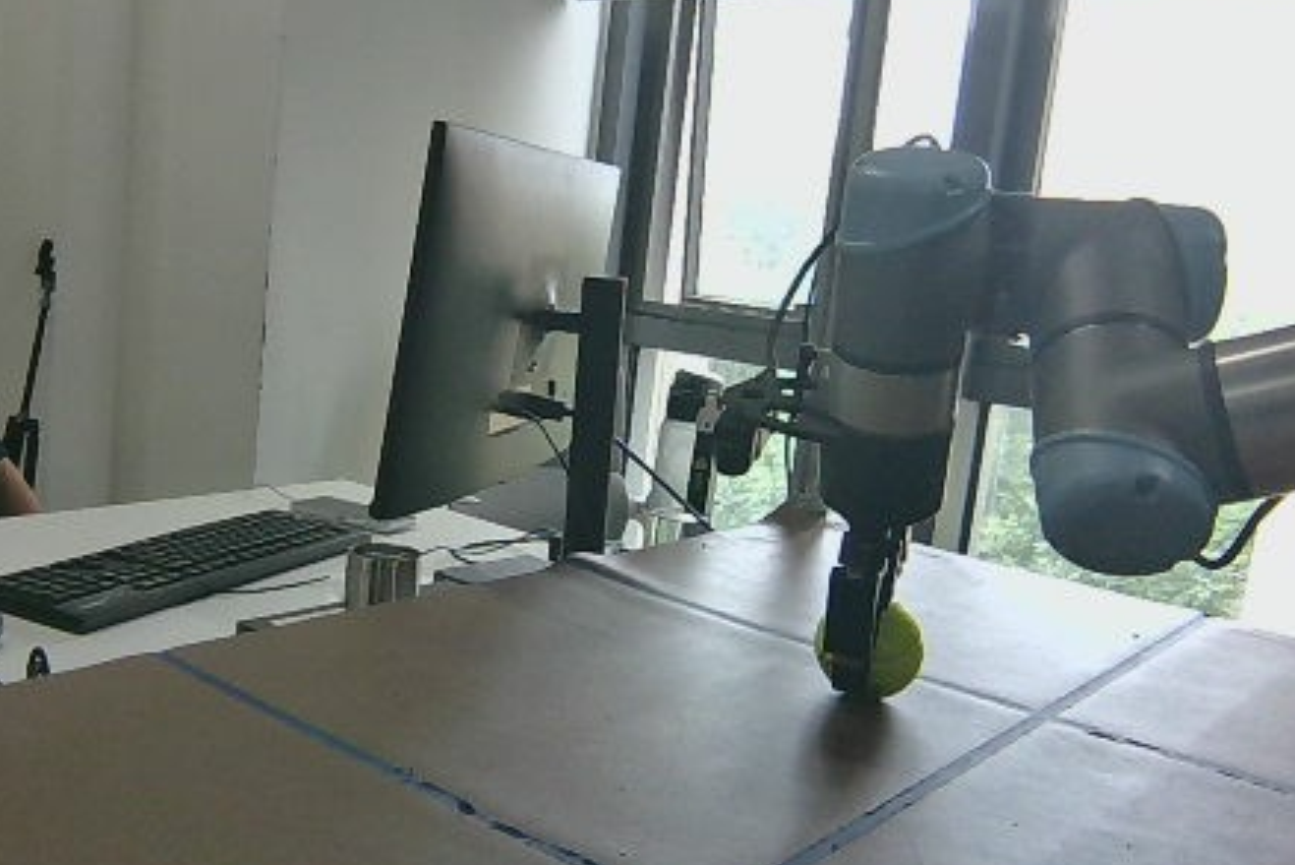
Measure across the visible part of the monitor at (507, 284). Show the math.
Actual size ≈ 31.3 cm
Endpoints: (474, 492), (530, 145)
Apparent size = √((530 - 474)² + (492 - 145)²) = 351 px
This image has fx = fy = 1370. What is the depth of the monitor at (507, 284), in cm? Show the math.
Depth = focal length · actual size / apparent size = 1370 · 31.3 / 351 = 122.2 cm
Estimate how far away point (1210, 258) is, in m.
0.67
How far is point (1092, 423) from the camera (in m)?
0.64
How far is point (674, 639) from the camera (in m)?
0.97
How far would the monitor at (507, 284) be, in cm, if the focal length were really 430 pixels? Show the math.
Depth = focal length · actual size / apparent size = 430 · 31.3 / 351 = 38.3 cm
